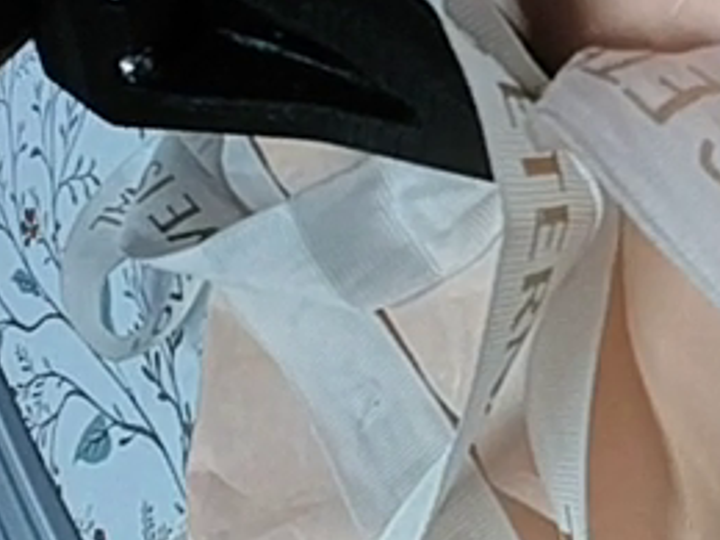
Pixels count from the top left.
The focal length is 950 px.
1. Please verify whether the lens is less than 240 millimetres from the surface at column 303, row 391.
Yep.
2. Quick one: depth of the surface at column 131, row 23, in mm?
138 millimetres.
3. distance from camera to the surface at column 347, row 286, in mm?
158 millimetres.
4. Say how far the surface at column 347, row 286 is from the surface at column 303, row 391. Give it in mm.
26 millimetres.
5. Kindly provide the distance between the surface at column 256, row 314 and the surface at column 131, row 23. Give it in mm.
64 millimetres.
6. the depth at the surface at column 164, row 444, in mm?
270 millimetres.
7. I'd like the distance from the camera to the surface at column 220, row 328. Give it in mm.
193 millimetres.
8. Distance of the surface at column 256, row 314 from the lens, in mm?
181 millimetres.
